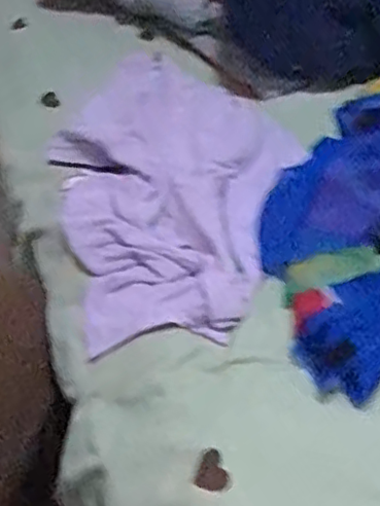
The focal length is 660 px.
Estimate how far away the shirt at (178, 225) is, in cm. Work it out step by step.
Opposite edges: (141, 53), (141, 334)
Real span ≈ 24.1 cm
Apparent span = 334 − 53 = 281 px
Distance = focal length × real span ÷ apparent span = 660 × 24.1 ÷ 281 = 56.6 cm
